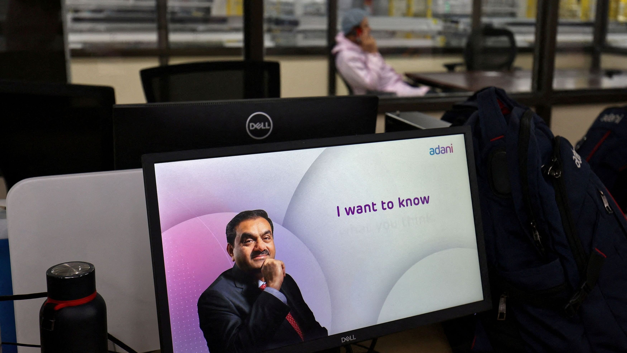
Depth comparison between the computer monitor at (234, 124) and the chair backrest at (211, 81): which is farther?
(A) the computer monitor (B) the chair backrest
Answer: B
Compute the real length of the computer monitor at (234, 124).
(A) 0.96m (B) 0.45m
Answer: B
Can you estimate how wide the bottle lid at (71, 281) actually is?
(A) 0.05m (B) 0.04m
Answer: A
